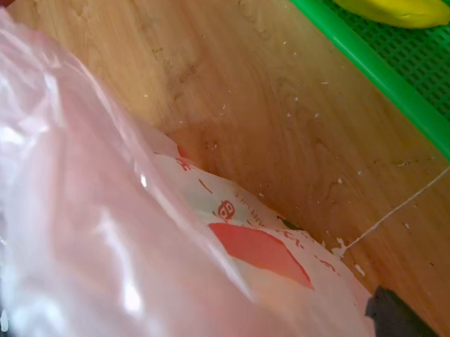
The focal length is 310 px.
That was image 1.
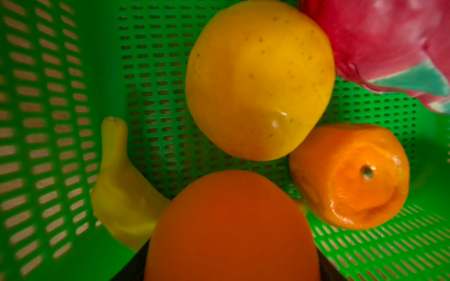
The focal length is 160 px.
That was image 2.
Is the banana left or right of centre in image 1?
right

